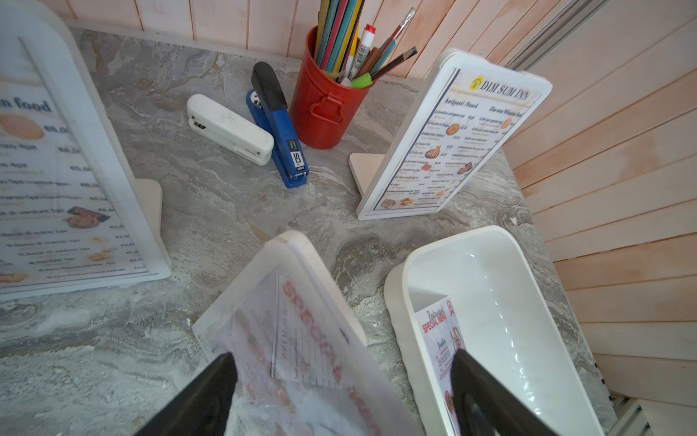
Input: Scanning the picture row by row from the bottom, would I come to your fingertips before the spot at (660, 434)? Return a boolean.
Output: False.
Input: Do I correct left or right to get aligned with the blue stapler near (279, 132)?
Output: Left.
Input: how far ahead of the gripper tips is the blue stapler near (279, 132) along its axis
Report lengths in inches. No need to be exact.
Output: 10 inches.
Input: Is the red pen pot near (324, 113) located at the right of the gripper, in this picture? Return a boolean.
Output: False
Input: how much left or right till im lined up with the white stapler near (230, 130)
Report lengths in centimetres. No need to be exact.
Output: Left by 13 centimetres.
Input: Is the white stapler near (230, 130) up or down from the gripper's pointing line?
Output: Up.
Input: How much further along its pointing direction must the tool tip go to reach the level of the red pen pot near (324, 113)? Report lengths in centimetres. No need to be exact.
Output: 28 centimetres.
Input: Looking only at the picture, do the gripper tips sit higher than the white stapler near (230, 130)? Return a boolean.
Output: False.
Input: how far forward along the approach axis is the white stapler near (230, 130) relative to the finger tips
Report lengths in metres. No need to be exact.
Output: 0.25 metres.
